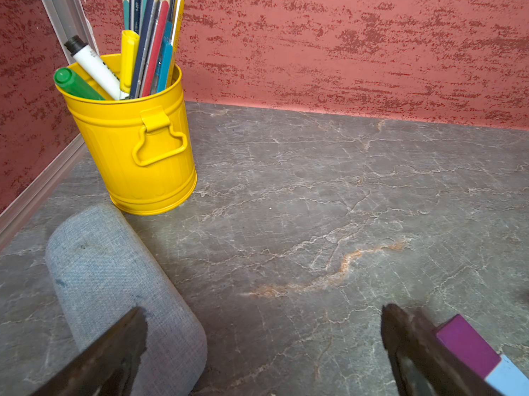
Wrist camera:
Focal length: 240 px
If this photo were rotated 180 degrees, would the blue block seen at column 507, row 379 end up right of centre? -> no
If a printed copy of the photo were rotated by 180 degrees twice, where would the blue block seen at column 507, row 379 be, right or left? -> right
